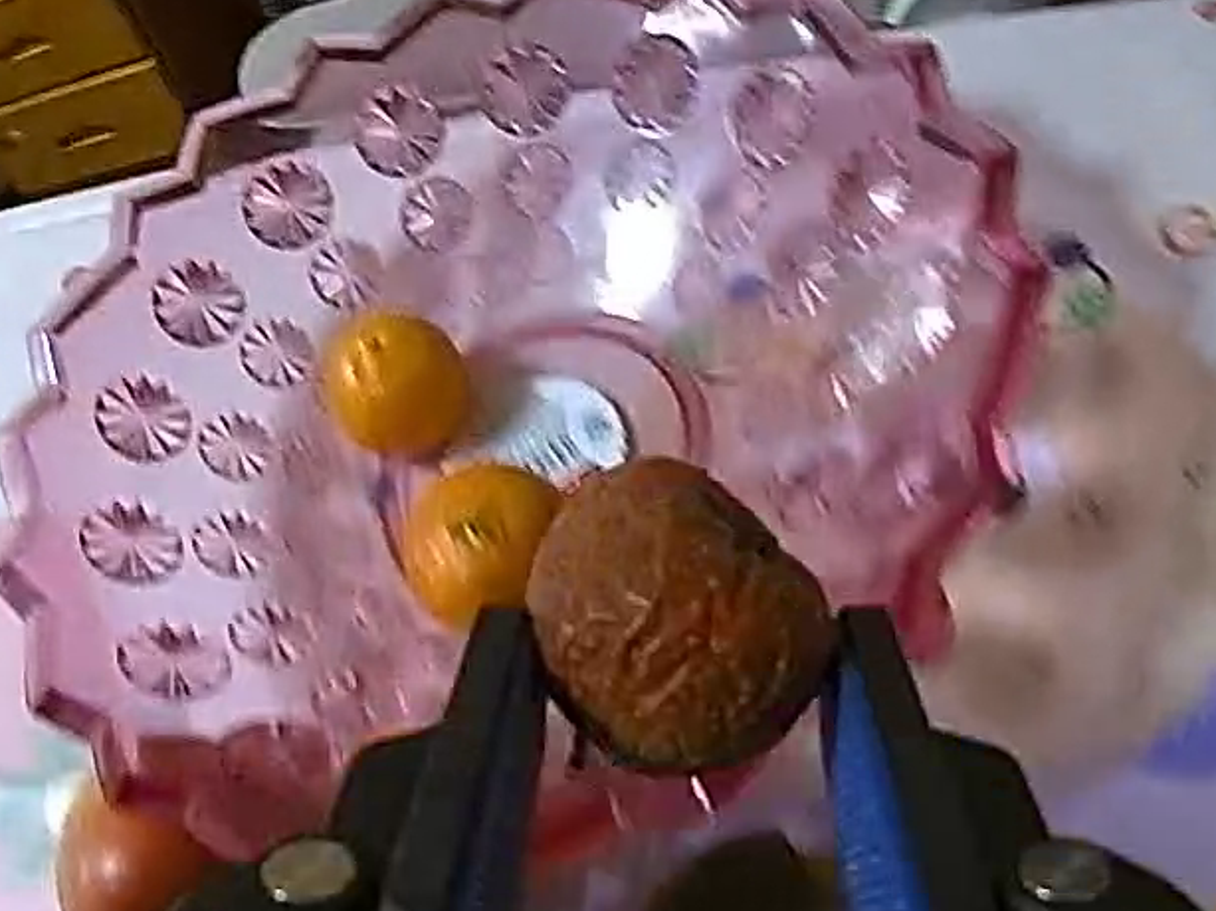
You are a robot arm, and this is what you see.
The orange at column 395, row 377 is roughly 4 cm across.
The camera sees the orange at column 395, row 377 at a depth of 32 cm.
